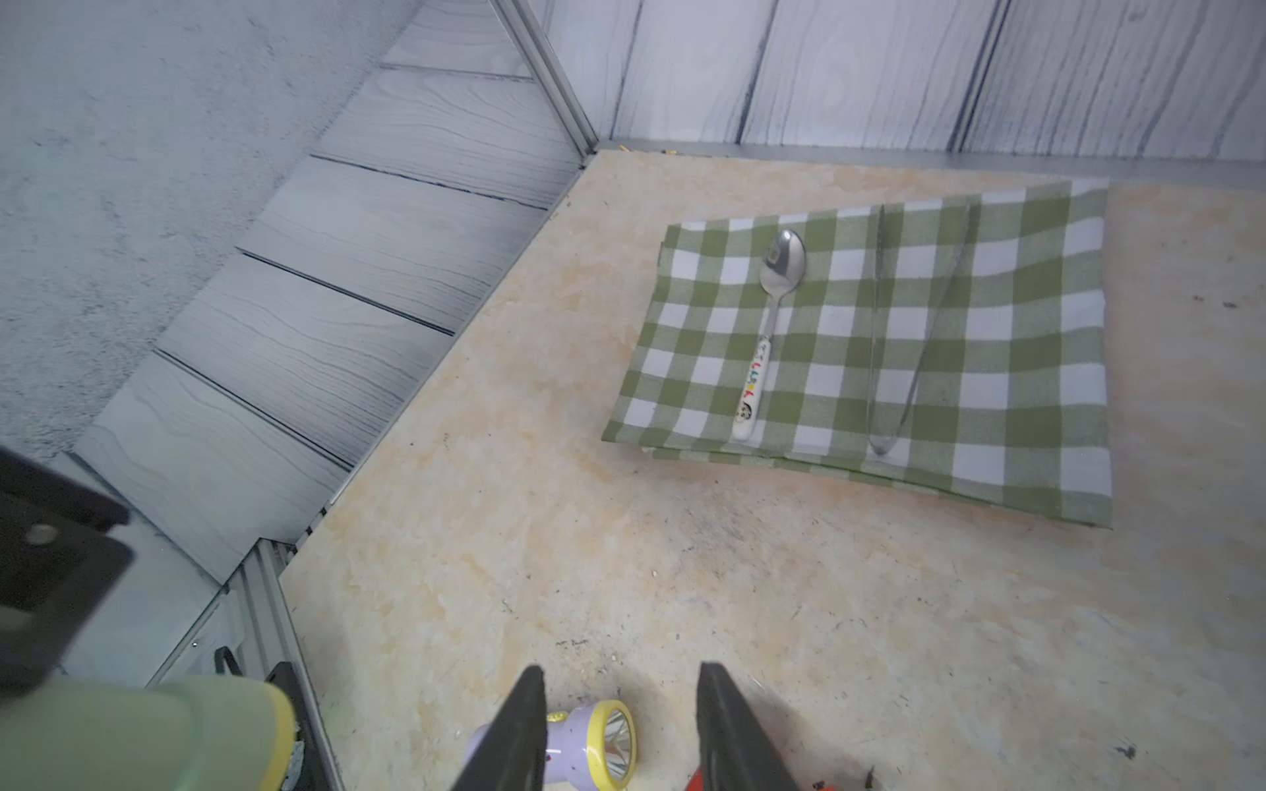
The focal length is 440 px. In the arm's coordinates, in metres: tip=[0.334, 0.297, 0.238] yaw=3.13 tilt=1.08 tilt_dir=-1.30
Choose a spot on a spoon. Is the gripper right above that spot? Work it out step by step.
Spoon: at (769, 329)
Where the gripper would land: (793, 700)
Gap right in the picture ≈ 0.028 m, ignoring height (the point only appears left of the landing spot because of the viewpoint)
Gap up in the picture ≈ 0.241 m
Picture right, in the arm's axes = (cos(yaw), sin(yaw)) = (cos(3.13), sin(3.13)) = (-1.000, 0.012)
Picture up, in the arm's axes = (-sin(yaw), cos(yaw)) = (-0.012, -1.000)
Move = gap right * picture right + gap up * picture up = 0.028 * (-1.000, 0.012) + 0.241 * (-0.012, -1.000) = (-0.031, -0.241) m
New position = tip + move = (0.334, 0.297) + (-0.031, -0.241) = (0.303, 0.056) m
Distance to move = sqrt((-0.031)^2 + (-0.241)^2) = 0.243 m
Lined up (within 0.02 m)? 0.243 >= 0.02, so no
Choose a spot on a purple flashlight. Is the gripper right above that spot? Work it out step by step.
Purple flashlight: at (589, 747)
Where the gripper would land: (793, 700)
Gap right in the picture ≈ -0.117 m
Gap up in the picture ≈ -0.023 m
Picture right, in the arm's axes = (cos(yaw), sin(yaw)) = (cos(3.13), sin(3.13)) = (-1.000, 0.012)
Picture up, in the arm's axes = (-sin(yaw), cos(yaw)) = (-0.012, -1.000)
Move = gap right * picture right + gap up * picture up = -0.117 * (-1.000, 0.012) + (-0.023) * (-0.012, -1.000) = (0.117, 0.022) m
New position = tip + move = (0.334, 0.297) + (0.117, 0.022) = (0.451, 0.319) m
Distance to move = sqrt(0.117^2 + 0.022^2) = 0.119 m
Lined up (within 0.02 m)? 0.119 >= 0.02, so no
